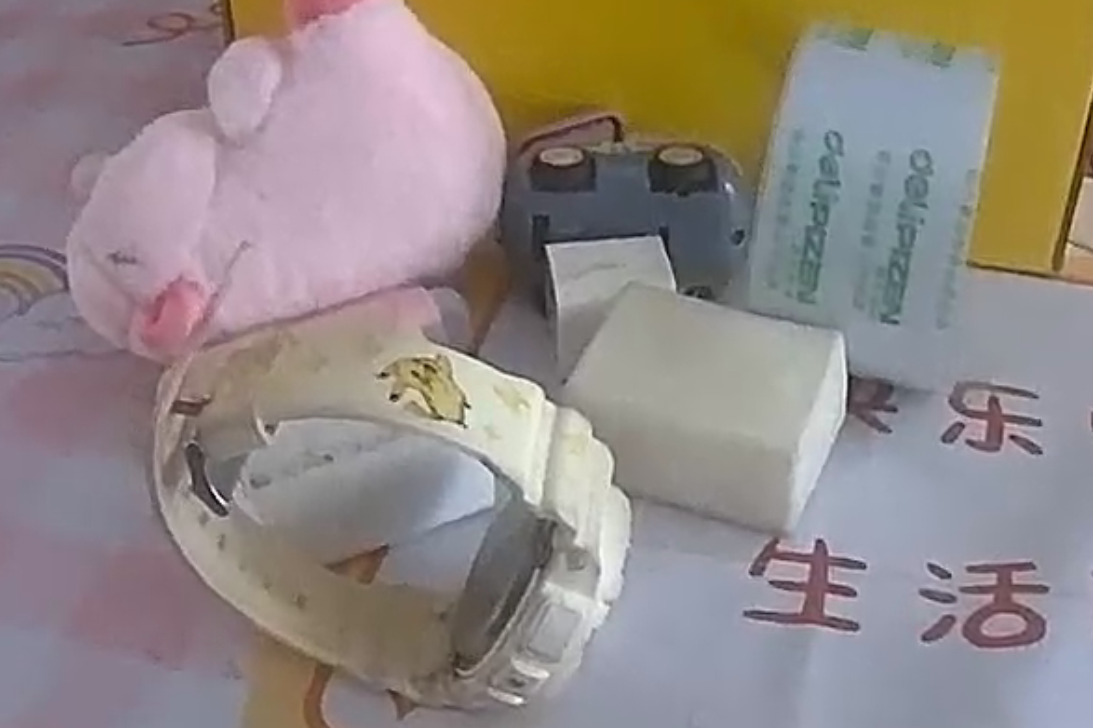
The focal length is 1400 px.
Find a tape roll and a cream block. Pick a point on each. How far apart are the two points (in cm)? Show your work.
Tape roll: pixel (877, 200), depth ≈ 28.6 cm
Cream block: pixel (714, 404), depth ≈ 28.5 cm
Offset across the image ≈ 5.5 cm
Depth offset = 28.6 − 28.5 = 0.1 cm
Distance = √(offset across the image² + depth offset²) = √(5.5² + 0.1²) = 5.5 cm
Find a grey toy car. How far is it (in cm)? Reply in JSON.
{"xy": [630, 200], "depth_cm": 33.6}
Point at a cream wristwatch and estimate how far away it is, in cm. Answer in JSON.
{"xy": [403, 525], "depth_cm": 23.2}
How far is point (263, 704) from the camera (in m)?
0.26
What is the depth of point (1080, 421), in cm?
33.6
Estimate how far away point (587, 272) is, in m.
0.32
